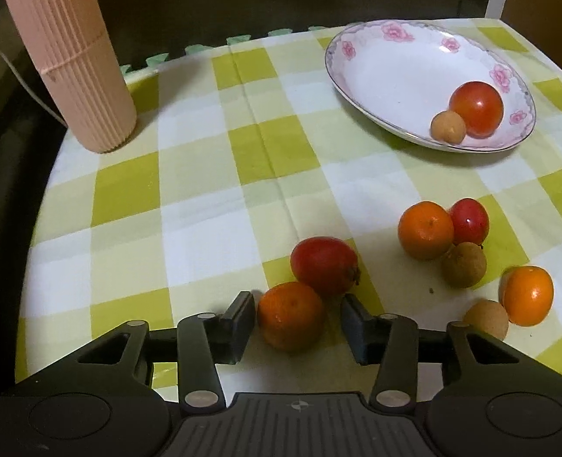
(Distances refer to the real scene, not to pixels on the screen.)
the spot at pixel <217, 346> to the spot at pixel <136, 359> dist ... 4 cm
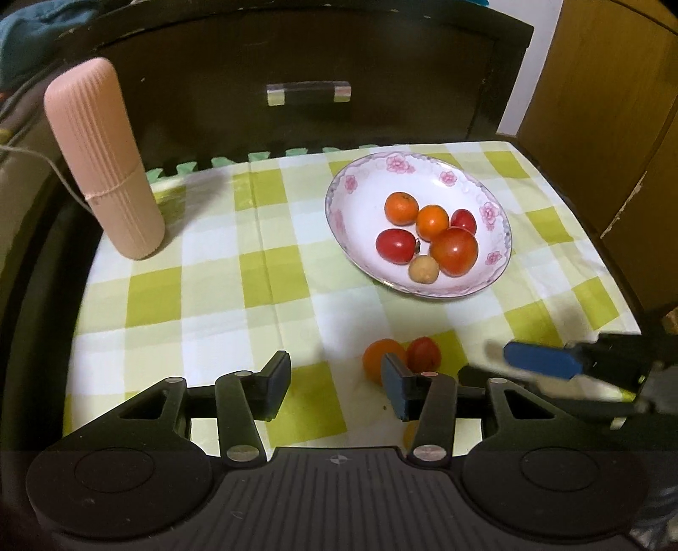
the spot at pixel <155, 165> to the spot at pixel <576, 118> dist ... 93 cm
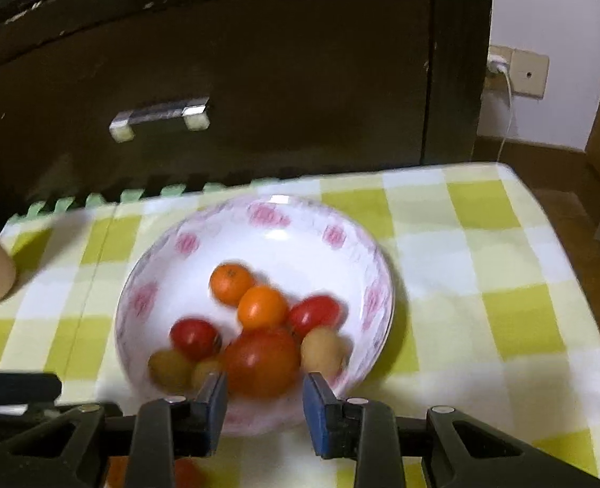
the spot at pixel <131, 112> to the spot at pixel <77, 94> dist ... 6 cm
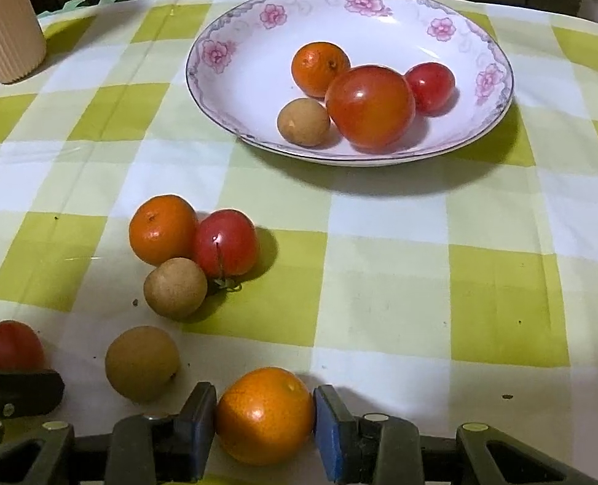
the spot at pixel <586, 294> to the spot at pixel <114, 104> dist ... 29 cm
